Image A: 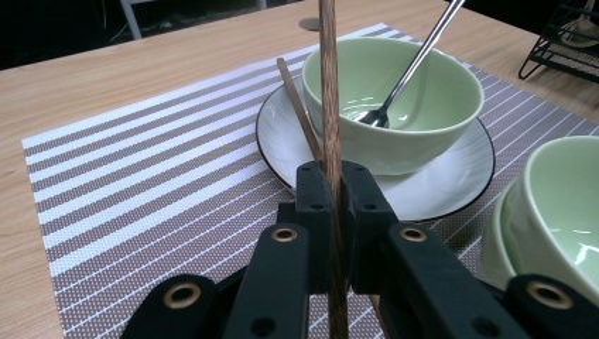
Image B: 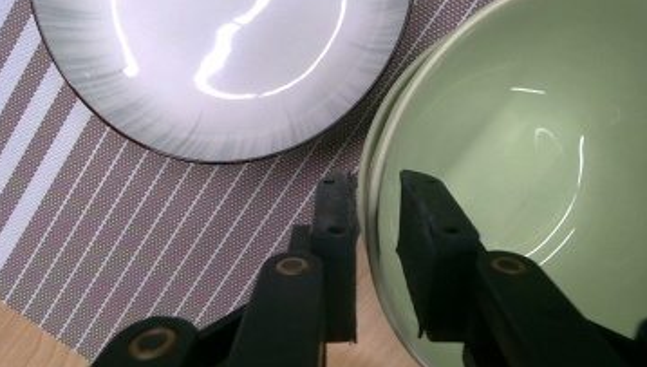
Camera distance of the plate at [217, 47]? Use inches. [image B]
Depth: 8.1 in.
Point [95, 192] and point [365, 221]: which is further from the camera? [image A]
My answer is point [95, 192].
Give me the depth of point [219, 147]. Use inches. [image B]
Around 7.6 in.
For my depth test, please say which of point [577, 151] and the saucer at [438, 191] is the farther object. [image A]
The saucer at [438, 191] is the farther one.
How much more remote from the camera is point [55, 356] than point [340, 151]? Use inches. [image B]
Close to 1.3 in.
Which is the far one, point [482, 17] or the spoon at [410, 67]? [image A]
That would be point [482, 17].
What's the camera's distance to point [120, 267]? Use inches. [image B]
About 9.2 in from the camera.
